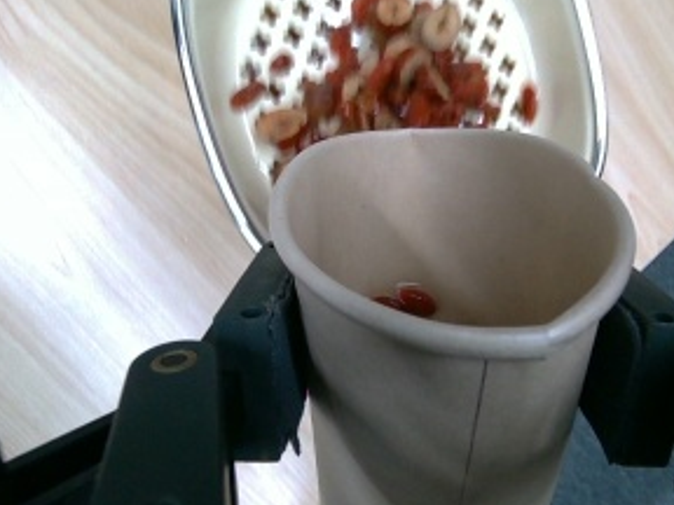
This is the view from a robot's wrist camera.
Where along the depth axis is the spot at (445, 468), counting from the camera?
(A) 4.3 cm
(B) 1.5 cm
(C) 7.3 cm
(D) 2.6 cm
(C) 7.3 cm
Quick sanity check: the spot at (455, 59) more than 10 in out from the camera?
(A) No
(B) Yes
(A) No
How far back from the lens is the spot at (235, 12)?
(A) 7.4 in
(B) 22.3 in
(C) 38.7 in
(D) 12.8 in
(A) 7.4 in
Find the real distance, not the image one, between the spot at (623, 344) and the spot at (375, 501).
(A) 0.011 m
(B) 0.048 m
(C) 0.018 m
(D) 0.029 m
(B) 0.048 m
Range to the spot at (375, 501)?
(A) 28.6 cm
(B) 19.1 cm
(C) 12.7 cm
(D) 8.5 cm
(D) 8.5 cm
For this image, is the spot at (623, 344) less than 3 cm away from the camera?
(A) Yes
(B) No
(B) No
